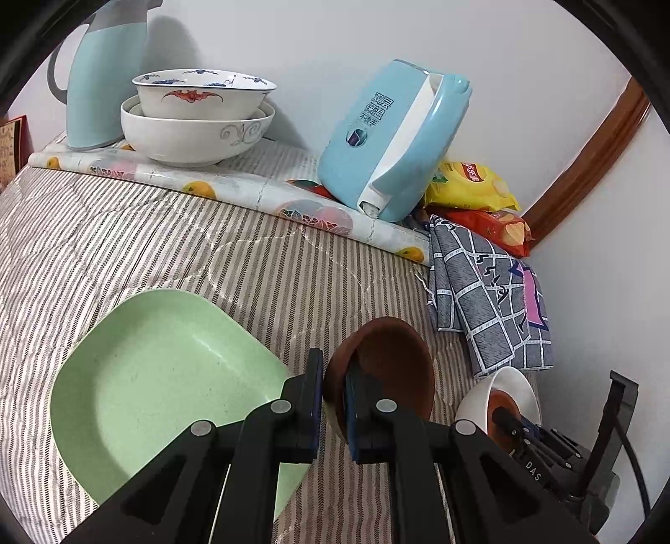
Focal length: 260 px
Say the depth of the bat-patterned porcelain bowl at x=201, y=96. 6.4 inches.
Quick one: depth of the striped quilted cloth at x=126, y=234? 6.9 inches.
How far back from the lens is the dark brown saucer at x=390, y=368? 5.3 inches.
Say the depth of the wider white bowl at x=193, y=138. 7.2 inches.
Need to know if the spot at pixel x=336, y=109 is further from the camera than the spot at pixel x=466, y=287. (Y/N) Y.
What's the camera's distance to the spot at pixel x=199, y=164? 8.8 inches.
